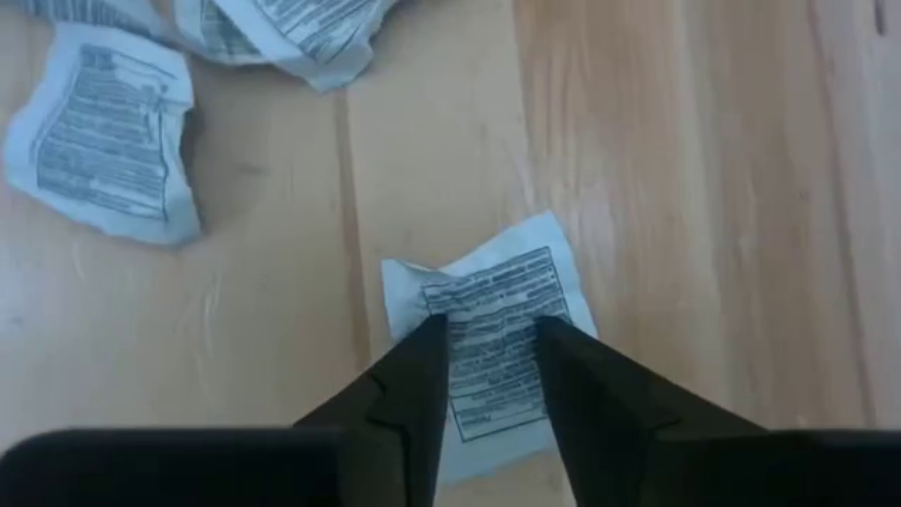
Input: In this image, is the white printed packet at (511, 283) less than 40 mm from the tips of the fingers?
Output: Yes
